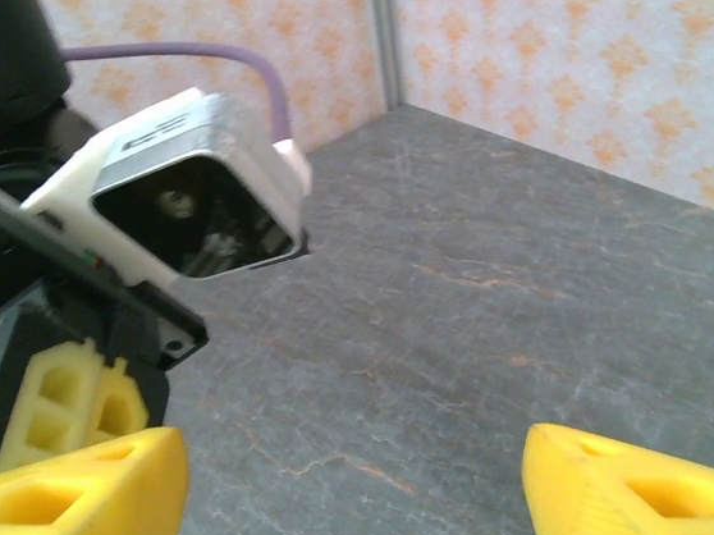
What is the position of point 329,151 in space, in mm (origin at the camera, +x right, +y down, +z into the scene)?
(-49, -206, 885)

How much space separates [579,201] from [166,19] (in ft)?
2.027

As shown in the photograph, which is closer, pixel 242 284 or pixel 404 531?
pixel 404 531

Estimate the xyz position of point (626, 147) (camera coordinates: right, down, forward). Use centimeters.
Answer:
(36.0, -16.0, 66.5)

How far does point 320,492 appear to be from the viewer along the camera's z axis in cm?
43.4

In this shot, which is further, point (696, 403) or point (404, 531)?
point (696, 403)

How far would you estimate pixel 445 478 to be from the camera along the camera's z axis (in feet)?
1.393

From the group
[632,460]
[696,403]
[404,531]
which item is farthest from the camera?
[696,403]

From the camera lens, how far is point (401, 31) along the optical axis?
895 mm

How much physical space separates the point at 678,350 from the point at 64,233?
52.2cm

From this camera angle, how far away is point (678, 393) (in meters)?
0.446

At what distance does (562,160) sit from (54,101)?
2.323 ft

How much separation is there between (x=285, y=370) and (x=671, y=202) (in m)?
0.524

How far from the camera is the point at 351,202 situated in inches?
29.69

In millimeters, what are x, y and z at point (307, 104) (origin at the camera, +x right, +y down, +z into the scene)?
(-88, -292, 888)

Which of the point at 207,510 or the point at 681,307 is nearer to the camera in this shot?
the point at 207,510

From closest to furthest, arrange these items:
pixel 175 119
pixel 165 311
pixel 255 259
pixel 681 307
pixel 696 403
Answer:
1. pixel 175 119
2. pixel 255 259
3. pixel 165 311
4. pixel 696 403
5. pixel 681 307

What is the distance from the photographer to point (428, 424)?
1.525 ft

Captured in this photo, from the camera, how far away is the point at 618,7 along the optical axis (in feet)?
1.918

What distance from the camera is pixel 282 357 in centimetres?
55.3

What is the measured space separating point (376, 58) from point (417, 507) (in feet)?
2.570

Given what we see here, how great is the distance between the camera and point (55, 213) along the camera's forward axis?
14.3 centimetres

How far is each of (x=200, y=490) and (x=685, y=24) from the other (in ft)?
2.265
